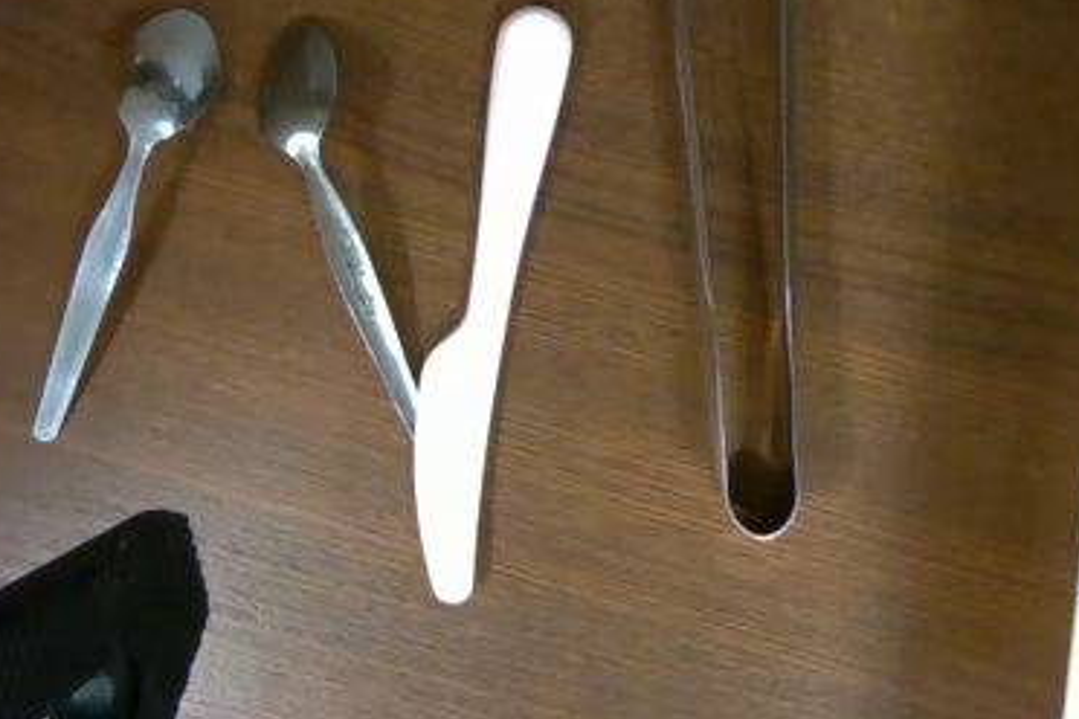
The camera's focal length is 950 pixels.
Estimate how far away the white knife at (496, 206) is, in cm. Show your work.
Physical span ≈ 16.9 cm
Opposite edges: (429, 572), (534, 7)
Span in pixels = √((534 − 429)² + (572 − 7)²) = 575 px
Distance = focal length × physical span ÷ span in pixels = 950 × 16.9 ÷ 575 = 27.9 cm
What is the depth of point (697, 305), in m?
0.275
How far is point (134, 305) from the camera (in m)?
0.287
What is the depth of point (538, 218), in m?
0.279
